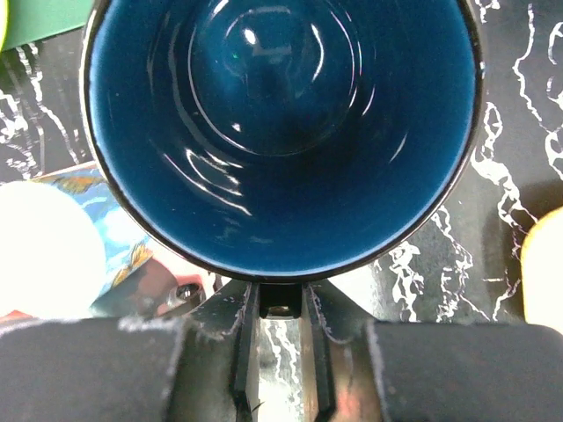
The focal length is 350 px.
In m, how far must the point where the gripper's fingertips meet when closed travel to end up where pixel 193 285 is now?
0.190

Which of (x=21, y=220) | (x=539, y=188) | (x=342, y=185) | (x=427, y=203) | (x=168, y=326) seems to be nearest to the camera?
(x=168, y=326)

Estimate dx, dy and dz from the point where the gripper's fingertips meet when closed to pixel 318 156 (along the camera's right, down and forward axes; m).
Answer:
(0.016, -0.045, 0.002)

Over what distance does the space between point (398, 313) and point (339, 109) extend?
0.729ft

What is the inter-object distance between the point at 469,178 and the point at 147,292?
27.6 centimetres

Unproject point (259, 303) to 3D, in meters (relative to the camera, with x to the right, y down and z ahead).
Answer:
(-0.008, 0.026, 0.101)

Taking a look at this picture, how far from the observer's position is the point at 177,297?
0.994 ft

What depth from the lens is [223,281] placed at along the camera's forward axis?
1.030ft

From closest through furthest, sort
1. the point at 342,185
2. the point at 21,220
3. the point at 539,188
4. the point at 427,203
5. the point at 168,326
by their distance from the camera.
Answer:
the point at 168,326 → the point at 427,203 → the point at 342,185 → the point at 21,220 → the point at 539,188

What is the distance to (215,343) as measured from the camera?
0.148 feet

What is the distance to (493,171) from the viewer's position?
0.886 feet

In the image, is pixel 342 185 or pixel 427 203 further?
pixel 342 185

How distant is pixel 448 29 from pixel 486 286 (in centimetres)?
26.3

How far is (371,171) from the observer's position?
12.6 cm

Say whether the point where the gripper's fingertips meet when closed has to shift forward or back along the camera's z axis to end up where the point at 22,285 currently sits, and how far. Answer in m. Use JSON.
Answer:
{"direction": "forward", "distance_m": 0.053}

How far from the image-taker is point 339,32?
0.450 ft

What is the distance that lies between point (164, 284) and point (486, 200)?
28.0 cm

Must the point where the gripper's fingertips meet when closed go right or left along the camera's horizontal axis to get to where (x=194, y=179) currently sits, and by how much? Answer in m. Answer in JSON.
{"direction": "left", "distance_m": 0.031}

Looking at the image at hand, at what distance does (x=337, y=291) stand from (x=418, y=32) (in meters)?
0.083

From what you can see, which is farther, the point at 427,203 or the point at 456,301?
the point at 456,301

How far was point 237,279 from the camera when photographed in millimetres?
101

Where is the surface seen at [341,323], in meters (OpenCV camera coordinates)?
(0.012, 0.024, 0.075)

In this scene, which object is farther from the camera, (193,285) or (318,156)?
(193,285)

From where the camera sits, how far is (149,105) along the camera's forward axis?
4.42 inches

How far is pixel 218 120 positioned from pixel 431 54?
3.30 inches

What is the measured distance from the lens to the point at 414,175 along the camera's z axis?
0.107 m

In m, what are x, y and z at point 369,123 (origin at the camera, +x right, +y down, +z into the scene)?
(0.033, -0.036, 0.137)
